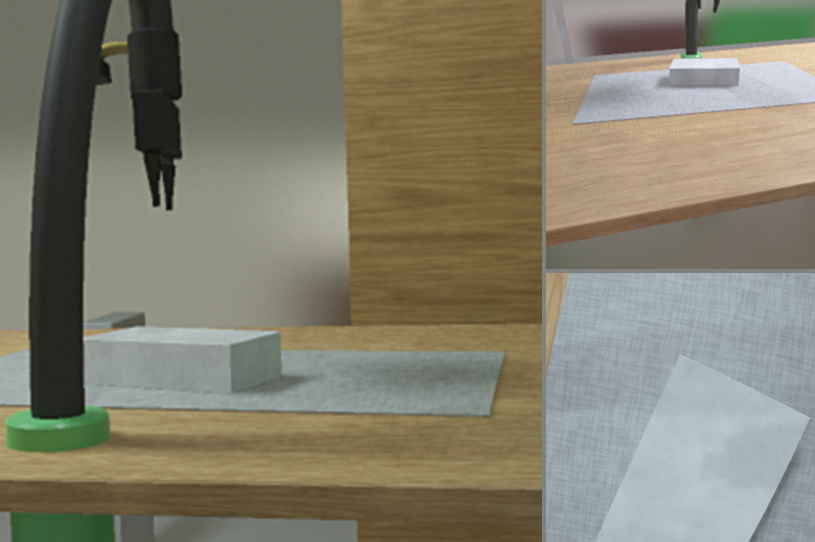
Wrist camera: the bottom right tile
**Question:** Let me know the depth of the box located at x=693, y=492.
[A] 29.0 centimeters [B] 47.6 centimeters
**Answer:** A

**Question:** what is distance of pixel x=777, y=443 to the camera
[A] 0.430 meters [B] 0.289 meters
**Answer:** B

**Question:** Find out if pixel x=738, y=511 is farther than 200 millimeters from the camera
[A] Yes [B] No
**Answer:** A

